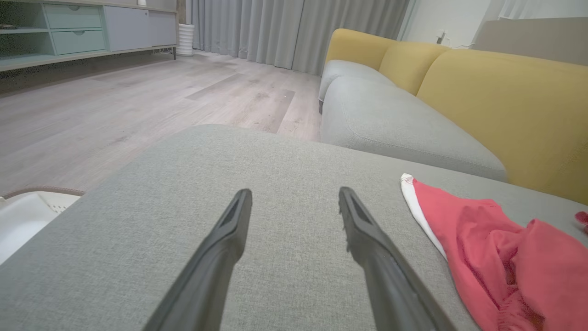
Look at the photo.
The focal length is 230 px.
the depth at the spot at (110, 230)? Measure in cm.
Depth: 22.2 cm.
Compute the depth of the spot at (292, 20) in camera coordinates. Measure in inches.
The spot at (292, 20) sits about 129.2 in away.
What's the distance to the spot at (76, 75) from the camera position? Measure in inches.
Depth: 64.1 in.
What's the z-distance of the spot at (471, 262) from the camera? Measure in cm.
Its depth is about 22.5 cm.
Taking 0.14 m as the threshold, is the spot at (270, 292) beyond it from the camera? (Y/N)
Y.
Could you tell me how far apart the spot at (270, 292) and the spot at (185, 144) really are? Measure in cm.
Close to 30.0 cm.
